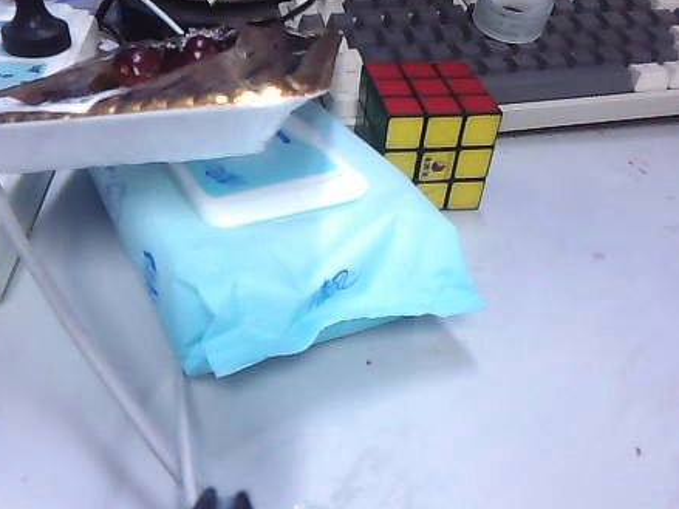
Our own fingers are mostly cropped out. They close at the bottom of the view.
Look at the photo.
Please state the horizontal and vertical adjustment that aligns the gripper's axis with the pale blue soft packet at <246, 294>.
8mm left, 59mm down.
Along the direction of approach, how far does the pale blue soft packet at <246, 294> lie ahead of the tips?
About 130mm.
